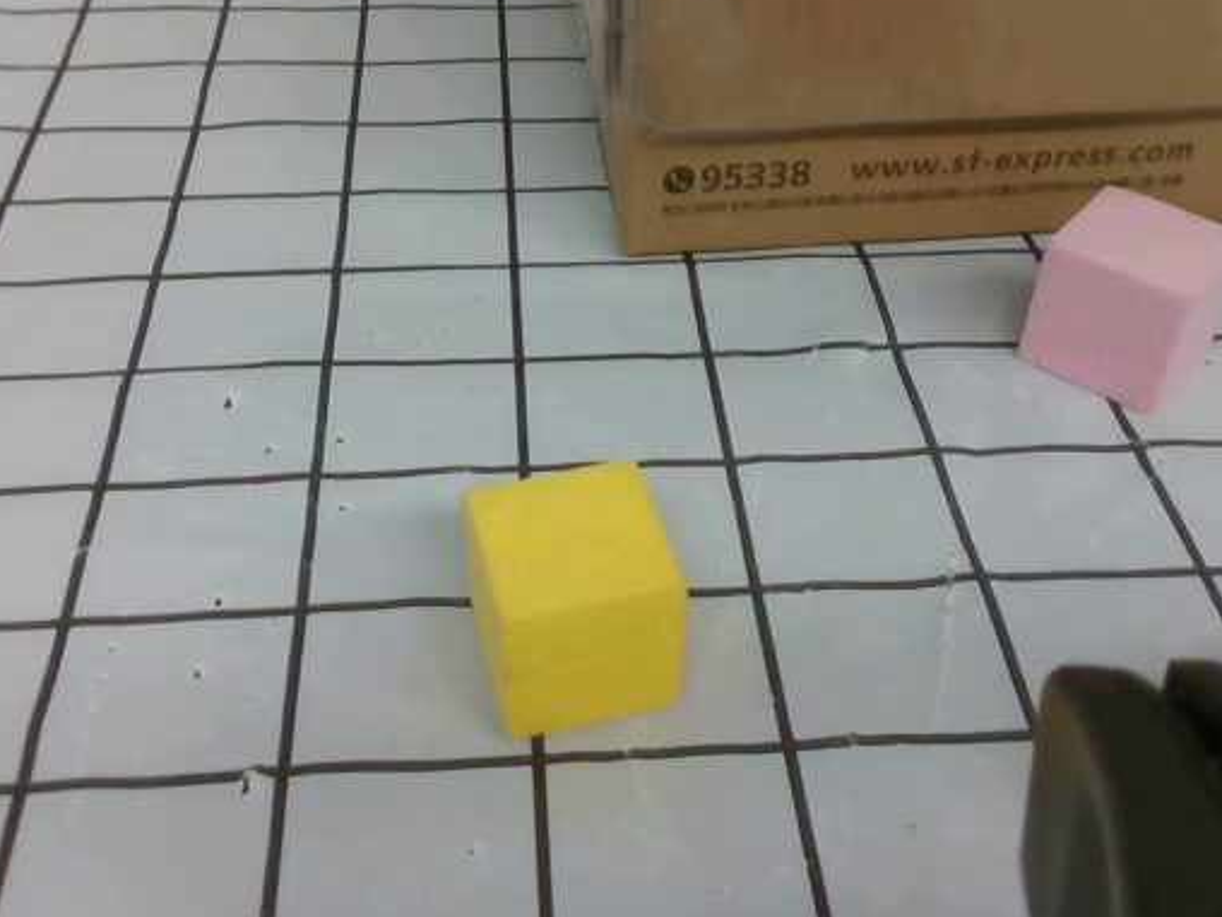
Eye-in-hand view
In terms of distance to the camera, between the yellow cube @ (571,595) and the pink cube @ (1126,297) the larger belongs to the pink cube.
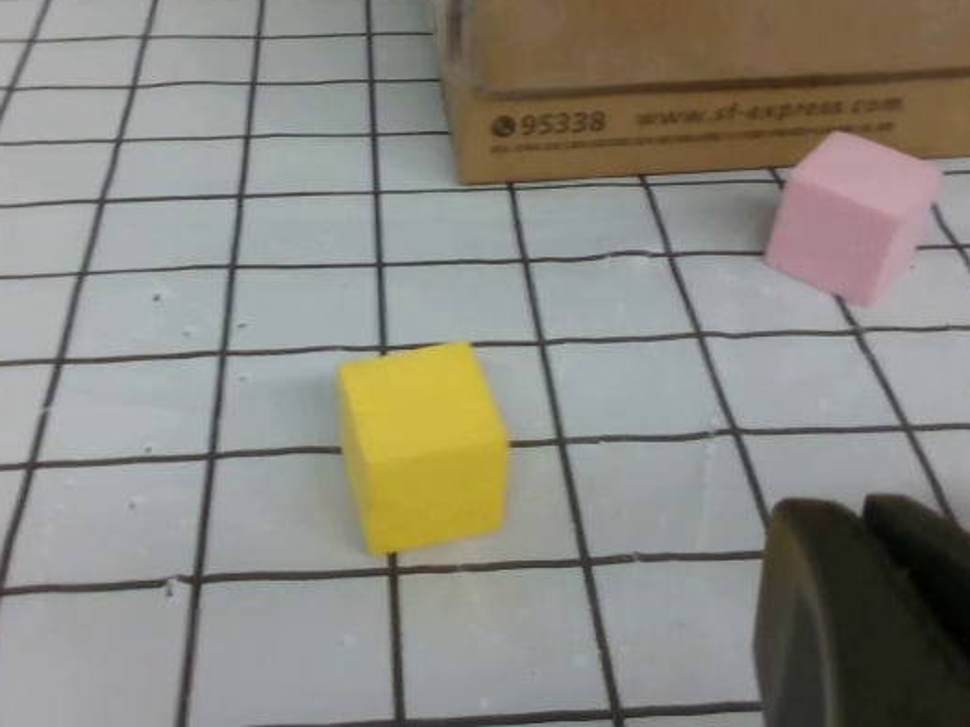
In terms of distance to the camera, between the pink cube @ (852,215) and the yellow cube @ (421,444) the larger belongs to the pink cube.
